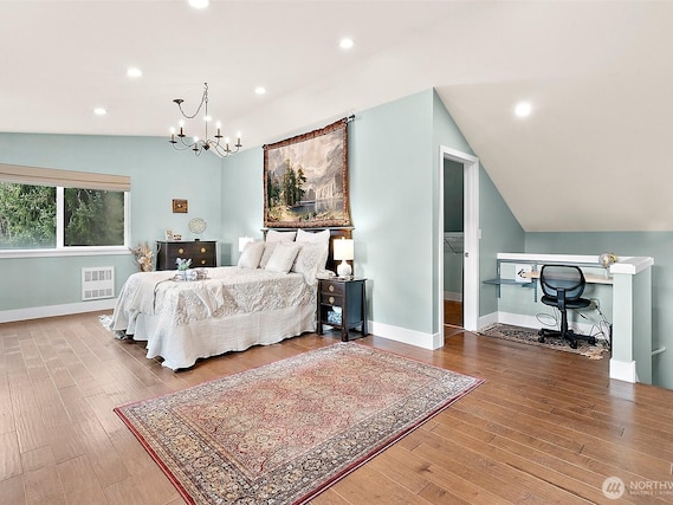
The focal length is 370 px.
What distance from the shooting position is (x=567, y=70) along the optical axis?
3144mm

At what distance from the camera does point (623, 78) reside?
3.03 metres

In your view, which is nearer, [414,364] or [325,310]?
[414,364]

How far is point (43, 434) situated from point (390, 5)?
3.63 metres

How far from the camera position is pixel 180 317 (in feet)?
11.0

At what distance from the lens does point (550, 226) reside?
16.9ft

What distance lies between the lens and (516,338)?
4219 mm

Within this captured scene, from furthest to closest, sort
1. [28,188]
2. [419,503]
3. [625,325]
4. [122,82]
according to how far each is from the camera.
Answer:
[28,188] > [122,82] > [625,325] > [419,503]

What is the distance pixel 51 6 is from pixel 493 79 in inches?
137

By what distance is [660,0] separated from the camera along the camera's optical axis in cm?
246

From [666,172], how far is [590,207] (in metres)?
0.92

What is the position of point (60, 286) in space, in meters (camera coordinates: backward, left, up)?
(-5.41, 4.07, -0.51)

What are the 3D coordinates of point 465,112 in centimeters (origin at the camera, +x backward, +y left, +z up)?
(-400, -139, 150)

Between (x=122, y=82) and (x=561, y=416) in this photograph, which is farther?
(x=122, y=82)

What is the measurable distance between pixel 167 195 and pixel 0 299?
2721mm

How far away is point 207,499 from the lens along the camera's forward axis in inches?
64.4

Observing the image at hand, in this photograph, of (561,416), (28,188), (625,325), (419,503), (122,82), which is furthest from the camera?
(28,188)

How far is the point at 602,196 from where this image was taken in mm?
4247

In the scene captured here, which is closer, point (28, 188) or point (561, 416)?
point (561, 416)

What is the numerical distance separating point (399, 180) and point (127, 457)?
338 cm

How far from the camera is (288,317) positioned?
424 centimetres

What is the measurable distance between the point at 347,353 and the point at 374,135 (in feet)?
8.12

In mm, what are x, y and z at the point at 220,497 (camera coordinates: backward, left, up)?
(-1647, 519, -1095)
